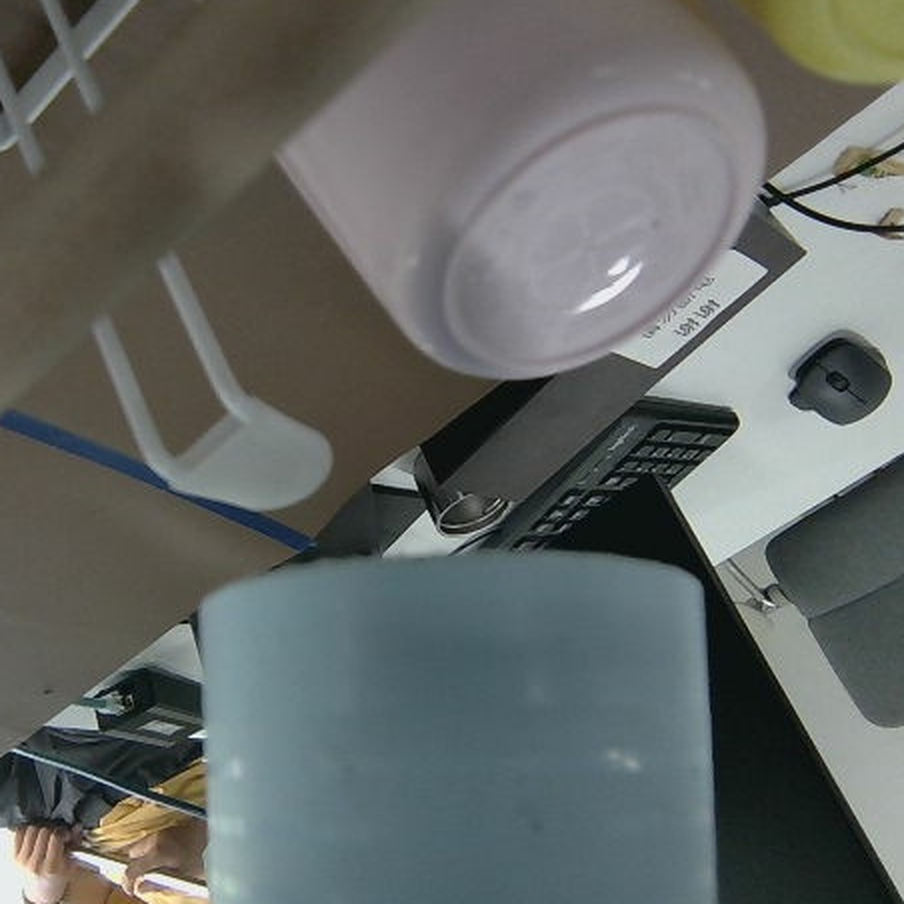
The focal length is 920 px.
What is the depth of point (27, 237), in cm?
8.3
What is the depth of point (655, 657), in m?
0.111
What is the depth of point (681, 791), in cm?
11.1
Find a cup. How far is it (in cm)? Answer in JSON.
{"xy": [459, 747], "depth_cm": 10.0}
